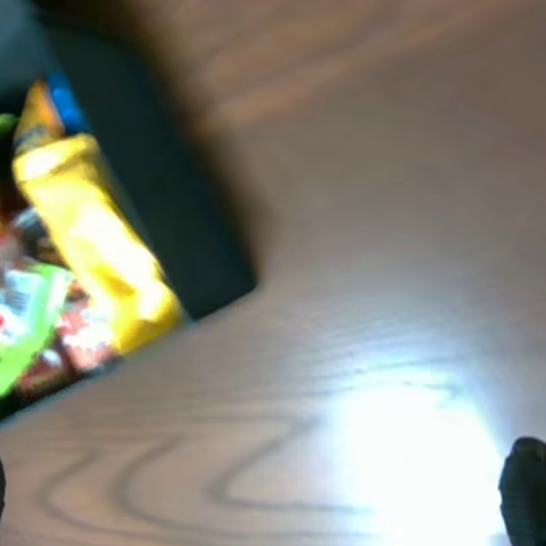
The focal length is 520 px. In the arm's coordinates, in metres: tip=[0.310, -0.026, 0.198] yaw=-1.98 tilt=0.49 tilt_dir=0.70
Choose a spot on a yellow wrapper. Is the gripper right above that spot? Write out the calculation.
Yellow wrapper: pixel (105, 252)
Going straight down, the gripper lands at: (417, 277)
Gap right in the picture ≈ -0.150 m
Gap up in the picture ≈ 0.014 m
Picture right, in the arm's axes = (cos(yaw), sin(yaw)) = (cos(-1.98), sin(-1.98)) = (-0.398, -0.917)
Picture up, in the arm's axes = (-sin(yaw), cos(yaw)) = (0.917, -0.398)
Move = gap right × picture right + gap up × picture up = -0.150 × (-0.398, -0.917) + 0.014 × (0.917, -0.398) = (0.073, 0.132) m
New position = tip + move = (0.310, -0.026) + (0.073, 0.132) = (0.383, 0.106) m
Length of the move = √(0.073² + 0.132²) = 0.151 m
Lined up (within 0.02 m)? 0.151 ≥ 0.02, so no
